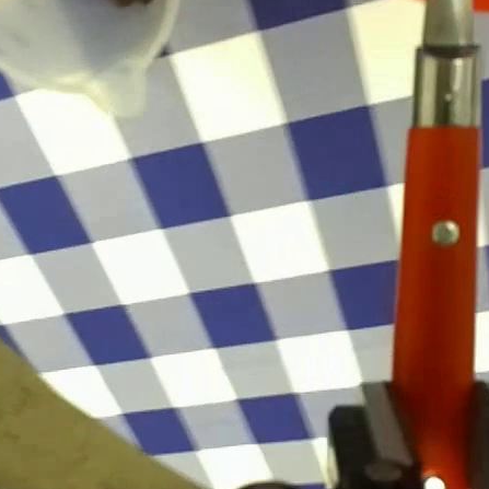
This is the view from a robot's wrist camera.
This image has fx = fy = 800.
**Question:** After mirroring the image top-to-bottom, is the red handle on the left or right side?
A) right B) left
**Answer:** A

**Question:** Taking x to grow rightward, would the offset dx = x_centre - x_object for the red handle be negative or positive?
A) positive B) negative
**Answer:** B

